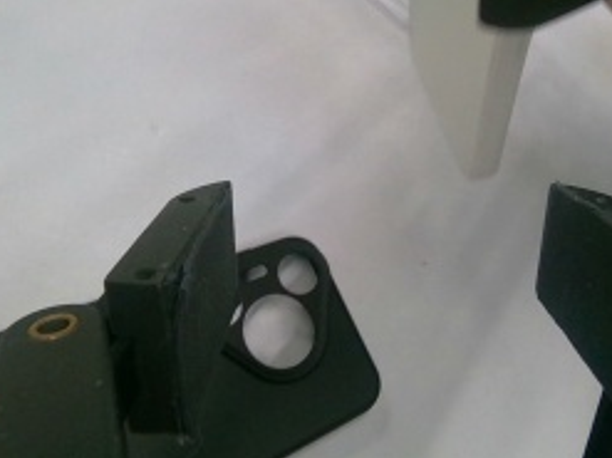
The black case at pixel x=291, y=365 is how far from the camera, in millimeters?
211 millimeters.

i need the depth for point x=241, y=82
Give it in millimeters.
267 millimeters.

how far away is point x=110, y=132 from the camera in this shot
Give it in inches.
9.1 inches.

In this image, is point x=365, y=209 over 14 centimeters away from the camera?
Yes.

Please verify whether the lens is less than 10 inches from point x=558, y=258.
Yes.

